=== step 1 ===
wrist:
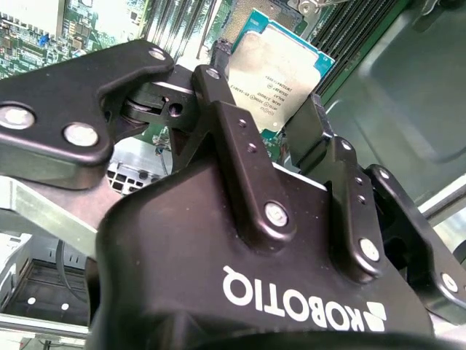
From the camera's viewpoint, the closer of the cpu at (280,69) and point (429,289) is point (429,289).
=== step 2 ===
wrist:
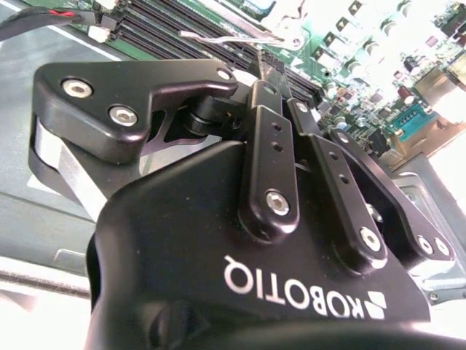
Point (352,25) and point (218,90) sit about 11.9 centimetres from each other.
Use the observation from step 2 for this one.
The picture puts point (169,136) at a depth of 10.5 centimetres.
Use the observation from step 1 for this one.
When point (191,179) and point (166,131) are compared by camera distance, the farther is point (166,131).
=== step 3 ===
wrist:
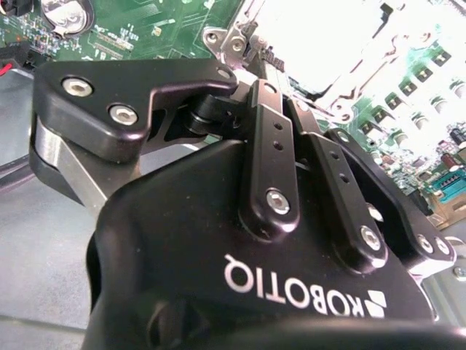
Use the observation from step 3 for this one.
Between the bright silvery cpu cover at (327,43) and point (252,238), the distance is 12.0 centimetres.
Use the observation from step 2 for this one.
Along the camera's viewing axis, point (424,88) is 19.2 centimetres out.
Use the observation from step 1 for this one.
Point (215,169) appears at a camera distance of 7.3 centimetres.
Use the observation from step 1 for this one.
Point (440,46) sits 18.1 centimetres from the camera.
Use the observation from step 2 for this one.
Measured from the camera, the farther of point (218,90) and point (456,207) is point (456,207).
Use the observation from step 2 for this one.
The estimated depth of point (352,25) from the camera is 17.1 centimetres.
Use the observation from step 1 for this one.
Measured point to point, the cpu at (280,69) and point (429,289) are 9.7 centimetres apart.
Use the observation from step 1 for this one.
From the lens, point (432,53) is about 18.5 centimetres away.
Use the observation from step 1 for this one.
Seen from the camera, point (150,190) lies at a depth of 6.1 centimetres.
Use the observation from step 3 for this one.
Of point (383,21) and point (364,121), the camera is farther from point (364,121).
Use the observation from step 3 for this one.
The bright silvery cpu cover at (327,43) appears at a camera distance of 14.2 centimetres.
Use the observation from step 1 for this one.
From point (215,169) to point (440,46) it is 19.1 centimetres.
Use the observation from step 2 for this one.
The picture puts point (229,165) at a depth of 7.6 centimetres.
